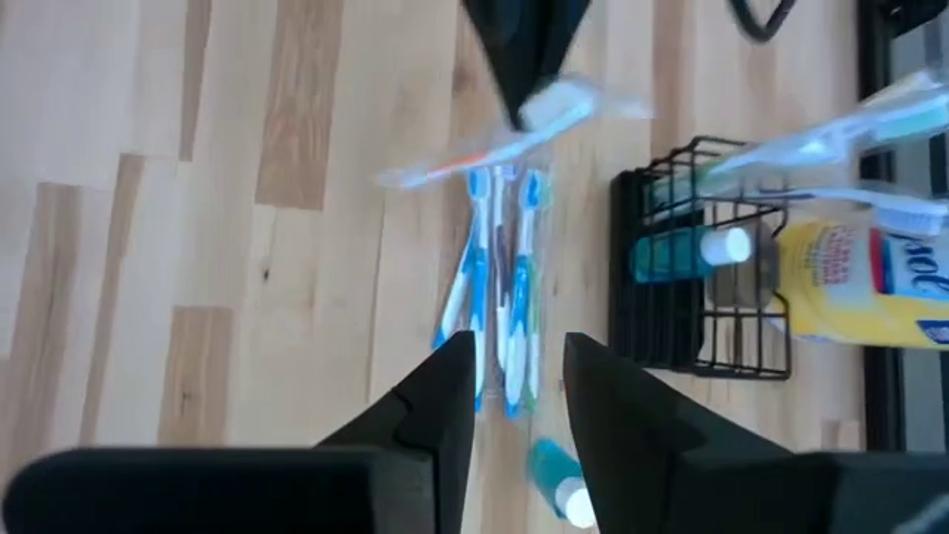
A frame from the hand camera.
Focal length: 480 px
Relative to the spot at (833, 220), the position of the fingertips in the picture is lower.
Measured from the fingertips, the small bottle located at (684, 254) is 10.3 in away.
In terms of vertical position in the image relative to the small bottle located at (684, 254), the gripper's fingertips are further down.
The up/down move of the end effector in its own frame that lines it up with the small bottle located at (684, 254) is 2.0 in down.
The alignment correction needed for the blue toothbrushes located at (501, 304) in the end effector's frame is 0.4 in right and 3.7 in down.
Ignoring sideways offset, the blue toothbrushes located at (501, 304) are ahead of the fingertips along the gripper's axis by 8.9 in.
